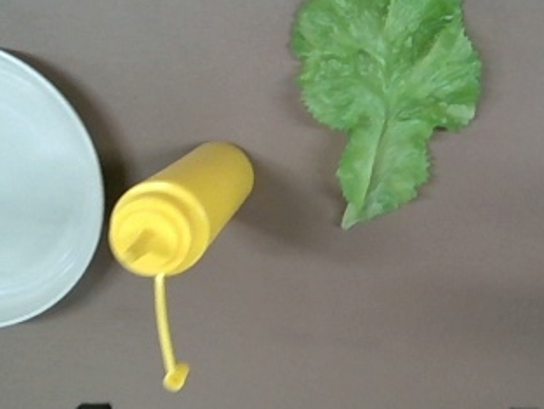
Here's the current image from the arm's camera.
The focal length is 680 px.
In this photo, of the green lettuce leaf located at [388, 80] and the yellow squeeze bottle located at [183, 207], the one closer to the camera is the yellow squeeze bottle.
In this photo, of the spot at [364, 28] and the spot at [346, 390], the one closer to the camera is the spot at [364, 28].
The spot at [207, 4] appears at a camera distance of forty-four centimetres.
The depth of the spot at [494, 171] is forty-three centimetres.
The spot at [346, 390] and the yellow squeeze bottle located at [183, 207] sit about twenty-three centimetres from each other.
